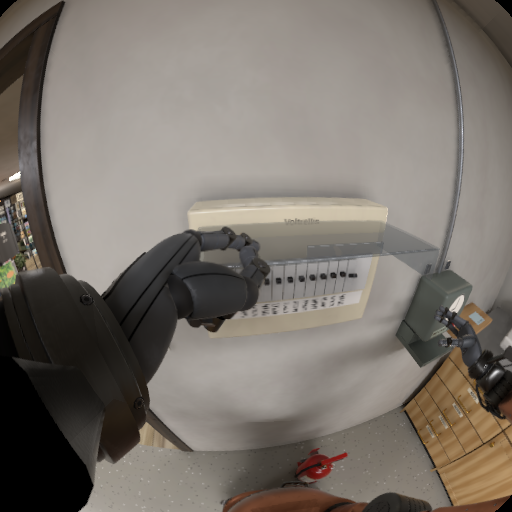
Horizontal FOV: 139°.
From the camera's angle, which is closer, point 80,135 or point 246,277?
point 246,277

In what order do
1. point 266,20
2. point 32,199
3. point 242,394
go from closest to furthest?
point 266,20 < point 32,199 < point 242,394

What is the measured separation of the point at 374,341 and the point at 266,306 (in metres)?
0.465

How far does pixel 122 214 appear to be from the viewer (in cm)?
32.3

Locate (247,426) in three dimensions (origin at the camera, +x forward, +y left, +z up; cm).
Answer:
(74.4, 3.9, -77.8)

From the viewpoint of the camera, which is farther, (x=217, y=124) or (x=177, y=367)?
(x=177, y=367)

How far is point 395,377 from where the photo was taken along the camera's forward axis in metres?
0.755

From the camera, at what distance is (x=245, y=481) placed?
0.747 m

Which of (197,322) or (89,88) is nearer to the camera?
(197,322)

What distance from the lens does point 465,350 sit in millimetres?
239

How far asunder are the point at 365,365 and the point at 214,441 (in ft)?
2.987

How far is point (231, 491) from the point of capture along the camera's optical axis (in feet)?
2.219

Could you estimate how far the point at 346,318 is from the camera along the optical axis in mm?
390

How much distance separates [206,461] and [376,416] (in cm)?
122.0

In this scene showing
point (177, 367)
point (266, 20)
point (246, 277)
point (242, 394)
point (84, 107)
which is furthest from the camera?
point (242, 394)

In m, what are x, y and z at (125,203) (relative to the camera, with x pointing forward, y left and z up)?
(0.316, 0.230, 0.093)

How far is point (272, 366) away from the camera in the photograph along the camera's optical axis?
540mm

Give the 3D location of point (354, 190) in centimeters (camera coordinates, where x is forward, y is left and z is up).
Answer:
(35.7, -18.6, 12.4)

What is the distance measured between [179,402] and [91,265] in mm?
566

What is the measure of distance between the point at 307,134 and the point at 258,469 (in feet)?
5.290

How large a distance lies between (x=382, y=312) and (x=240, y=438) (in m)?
0.979

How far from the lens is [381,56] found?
23.5 cm

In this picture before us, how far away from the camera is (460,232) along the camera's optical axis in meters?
0.440
